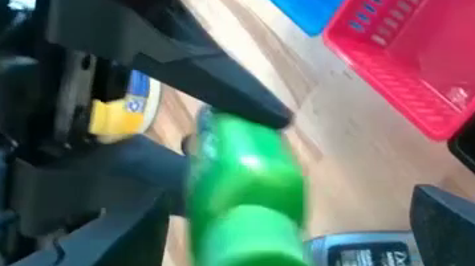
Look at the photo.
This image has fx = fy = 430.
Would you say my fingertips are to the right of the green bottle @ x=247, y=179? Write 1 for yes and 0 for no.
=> 1
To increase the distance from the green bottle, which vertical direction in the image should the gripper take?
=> Down
